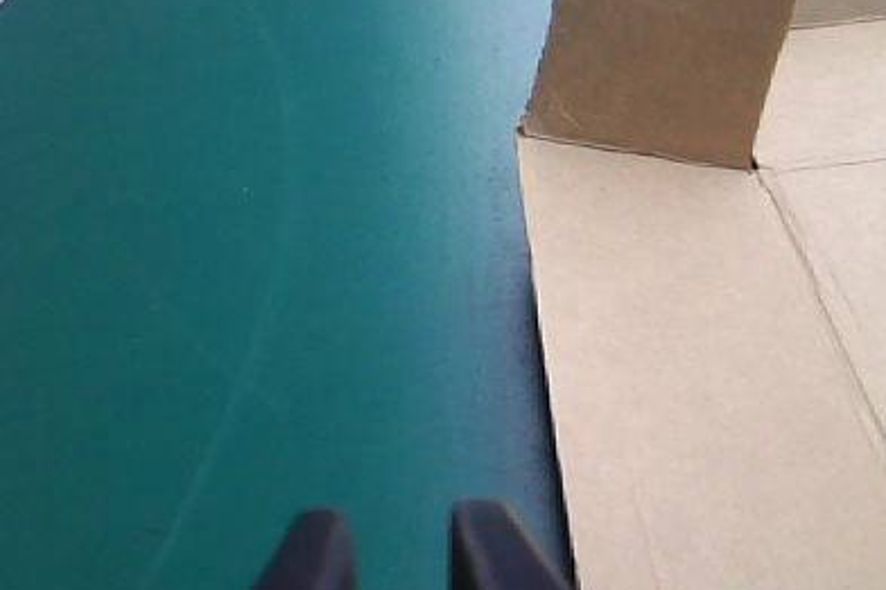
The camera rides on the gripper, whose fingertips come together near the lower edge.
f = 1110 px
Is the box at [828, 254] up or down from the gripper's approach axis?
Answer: Move down.
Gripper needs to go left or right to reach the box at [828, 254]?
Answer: Right, no doubt.
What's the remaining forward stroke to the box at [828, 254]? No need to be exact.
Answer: Around 27 cm to go.
